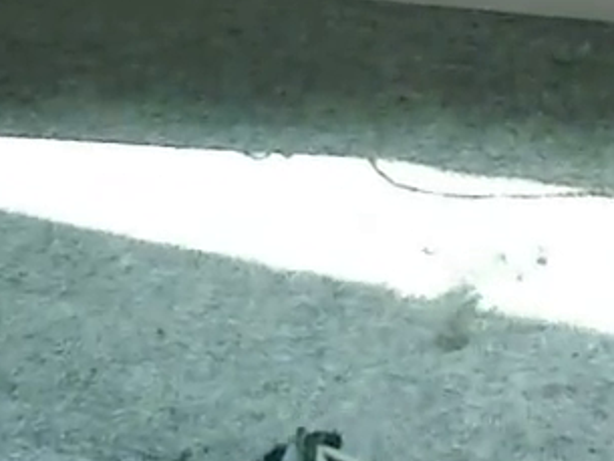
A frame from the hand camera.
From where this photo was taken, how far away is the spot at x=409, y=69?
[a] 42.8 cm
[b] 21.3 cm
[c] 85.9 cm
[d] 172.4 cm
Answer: a
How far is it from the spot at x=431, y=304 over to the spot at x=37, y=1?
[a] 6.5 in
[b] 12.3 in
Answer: b
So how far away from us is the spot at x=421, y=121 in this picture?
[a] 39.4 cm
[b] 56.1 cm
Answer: a
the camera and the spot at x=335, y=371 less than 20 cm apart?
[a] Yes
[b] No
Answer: b
